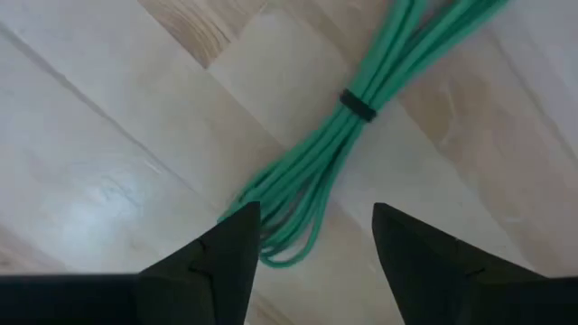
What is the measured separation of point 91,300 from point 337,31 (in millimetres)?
99

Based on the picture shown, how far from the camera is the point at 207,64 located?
0.366ft

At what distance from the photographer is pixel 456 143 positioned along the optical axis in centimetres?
11.4

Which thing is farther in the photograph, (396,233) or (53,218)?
(53,218)

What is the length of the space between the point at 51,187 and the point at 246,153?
10.1 centimetres

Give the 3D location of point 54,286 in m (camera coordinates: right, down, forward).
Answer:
(-0.029, 0.015, 0.036)

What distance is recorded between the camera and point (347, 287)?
0.150m

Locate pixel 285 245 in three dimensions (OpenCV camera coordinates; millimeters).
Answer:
(-2, 37, 137)

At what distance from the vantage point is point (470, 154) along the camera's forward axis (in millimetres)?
115

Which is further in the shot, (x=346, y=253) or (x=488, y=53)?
(x=346, y=253)

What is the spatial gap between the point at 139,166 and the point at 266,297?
0.305ft

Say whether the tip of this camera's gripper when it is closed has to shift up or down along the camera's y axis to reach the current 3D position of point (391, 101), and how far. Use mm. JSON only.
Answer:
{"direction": "up", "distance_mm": 42}

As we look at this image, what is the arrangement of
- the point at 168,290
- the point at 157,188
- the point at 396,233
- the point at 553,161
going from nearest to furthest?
the point at 168,290 → the point at 396,233 → the point at 553,161 → the point at 157,188

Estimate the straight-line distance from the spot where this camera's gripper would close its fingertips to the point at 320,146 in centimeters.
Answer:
2.6

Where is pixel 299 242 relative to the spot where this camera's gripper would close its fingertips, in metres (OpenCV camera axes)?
(-0.007, 0.018, 0.030)

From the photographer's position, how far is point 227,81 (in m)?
0.113

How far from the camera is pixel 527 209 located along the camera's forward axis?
12.2 centimetres

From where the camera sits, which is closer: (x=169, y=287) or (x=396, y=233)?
(x=169, y=287)

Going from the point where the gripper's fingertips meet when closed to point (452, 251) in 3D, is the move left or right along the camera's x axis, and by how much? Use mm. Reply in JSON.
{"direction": "right", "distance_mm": 27}

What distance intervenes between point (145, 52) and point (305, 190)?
0.082m

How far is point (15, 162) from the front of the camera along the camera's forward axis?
0.140 meters

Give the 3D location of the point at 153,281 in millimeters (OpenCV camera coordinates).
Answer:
(-18, 15, 39)

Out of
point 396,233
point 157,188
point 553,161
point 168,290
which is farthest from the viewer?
point 157,188

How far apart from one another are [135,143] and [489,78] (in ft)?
0.461

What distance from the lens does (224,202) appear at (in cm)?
13.7

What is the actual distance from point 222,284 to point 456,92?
100 mm

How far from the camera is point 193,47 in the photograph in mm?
109
